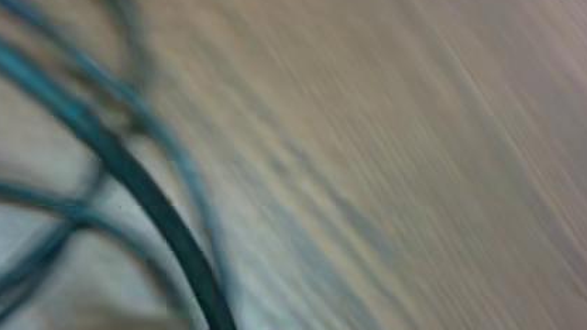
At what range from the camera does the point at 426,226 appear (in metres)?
0.20

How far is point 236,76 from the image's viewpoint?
7.15 inches

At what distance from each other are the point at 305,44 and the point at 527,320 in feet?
0.51

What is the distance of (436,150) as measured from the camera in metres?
0.21

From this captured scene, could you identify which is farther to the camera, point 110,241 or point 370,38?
point 370,38

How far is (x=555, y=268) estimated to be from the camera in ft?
0.73

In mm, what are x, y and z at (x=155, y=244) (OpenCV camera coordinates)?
(-46, 27, 149)

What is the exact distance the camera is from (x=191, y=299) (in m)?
0.15

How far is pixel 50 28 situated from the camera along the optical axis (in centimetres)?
15.6

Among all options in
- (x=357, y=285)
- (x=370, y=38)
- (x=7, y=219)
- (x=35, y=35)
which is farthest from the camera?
(x=370, y=38)

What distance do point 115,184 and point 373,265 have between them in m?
0.10

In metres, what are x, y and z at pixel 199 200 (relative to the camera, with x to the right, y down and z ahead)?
(-0.033, 0.013, 0.160)

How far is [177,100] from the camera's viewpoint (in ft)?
0.55

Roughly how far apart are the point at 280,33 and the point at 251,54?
1.8 cm

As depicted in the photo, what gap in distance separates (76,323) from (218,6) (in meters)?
0.13

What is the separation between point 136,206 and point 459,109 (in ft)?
0.52

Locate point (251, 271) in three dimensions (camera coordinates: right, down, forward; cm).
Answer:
(-1.5, 3.8, 16.0)

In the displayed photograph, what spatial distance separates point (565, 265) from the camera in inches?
8.91

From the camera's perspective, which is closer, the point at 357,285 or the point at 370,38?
the point at 357,285

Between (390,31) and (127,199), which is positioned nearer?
(127,199)

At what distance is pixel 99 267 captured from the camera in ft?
0.46

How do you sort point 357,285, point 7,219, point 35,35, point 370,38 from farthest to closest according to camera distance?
point 370,38 → point 357,285 → point 35,35 → point 7,219
